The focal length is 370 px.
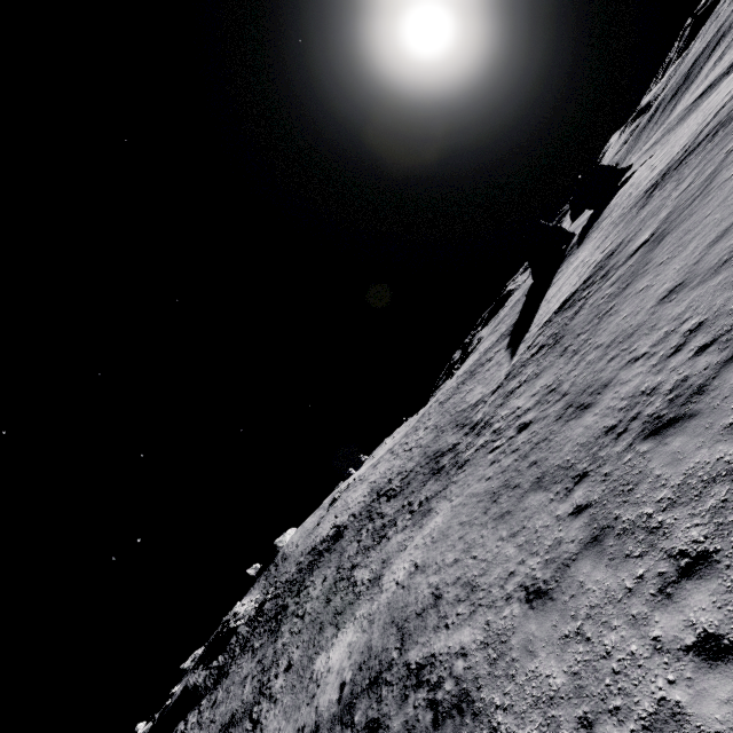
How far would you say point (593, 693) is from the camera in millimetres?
4703

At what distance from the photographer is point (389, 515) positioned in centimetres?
2852

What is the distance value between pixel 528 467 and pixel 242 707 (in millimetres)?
29504

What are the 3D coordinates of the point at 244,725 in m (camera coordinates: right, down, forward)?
(-7.77, 22.88, 23.36)

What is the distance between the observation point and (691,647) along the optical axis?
3963 millimetres

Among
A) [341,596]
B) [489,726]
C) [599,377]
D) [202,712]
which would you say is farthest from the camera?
[202,712]

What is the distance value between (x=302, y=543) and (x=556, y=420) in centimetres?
5108

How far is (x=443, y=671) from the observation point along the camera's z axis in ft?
27.2

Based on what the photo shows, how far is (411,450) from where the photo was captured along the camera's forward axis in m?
38.5

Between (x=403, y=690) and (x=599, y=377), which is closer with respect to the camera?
(x=403, y=690)

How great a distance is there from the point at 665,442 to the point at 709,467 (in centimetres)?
134

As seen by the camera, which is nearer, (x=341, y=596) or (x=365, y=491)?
(x=341, y=596)

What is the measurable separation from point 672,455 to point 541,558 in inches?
137

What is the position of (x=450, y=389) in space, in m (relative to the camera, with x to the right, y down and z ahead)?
(10.77, 3.00, 46.91)

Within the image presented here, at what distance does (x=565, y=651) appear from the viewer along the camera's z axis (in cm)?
562

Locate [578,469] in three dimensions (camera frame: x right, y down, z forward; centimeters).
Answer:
(520, 251, 898)

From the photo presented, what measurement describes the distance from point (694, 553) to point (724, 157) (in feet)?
56.4

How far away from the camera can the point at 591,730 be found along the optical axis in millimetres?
4410

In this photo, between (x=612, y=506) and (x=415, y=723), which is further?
(x=415, y=723)

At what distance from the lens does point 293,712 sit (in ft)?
58.3

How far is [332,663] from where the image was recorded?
17.4 meters

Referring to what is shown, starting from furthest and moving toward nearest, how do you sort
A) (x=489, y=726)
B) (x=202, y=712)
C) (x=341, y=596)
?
(x=202, y=712)
(x=341, y=596)
(x=489, y=726)

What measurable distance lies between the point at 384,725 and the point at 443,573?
4.35 meters
